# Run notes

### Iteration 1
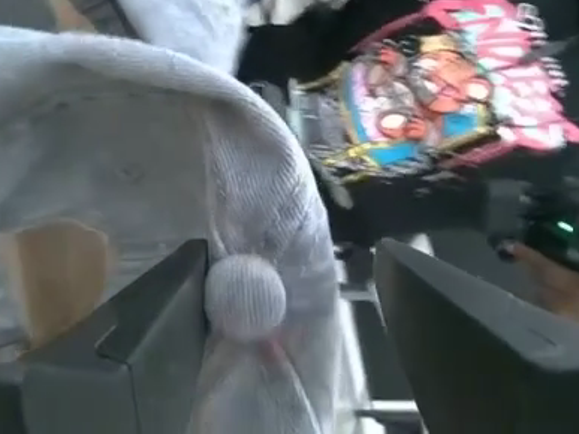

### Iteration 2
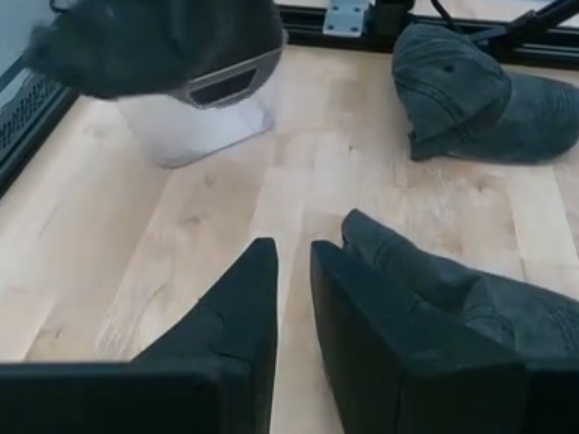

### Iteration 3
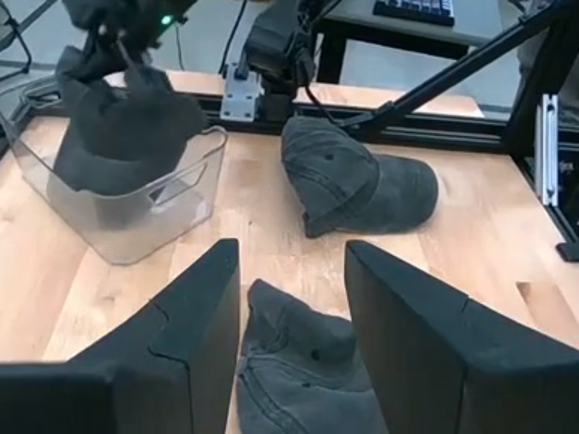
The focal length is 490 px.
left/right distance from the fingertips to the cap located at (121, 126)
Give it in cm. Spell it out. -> twelve centimetres to the left
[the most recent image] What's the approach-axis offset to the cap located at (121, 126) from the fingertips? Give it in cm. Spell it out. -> thirty-four centimetres
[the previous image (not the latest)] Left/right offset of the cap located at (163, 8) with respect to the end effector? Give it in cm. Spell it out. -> seven centimetres to the left
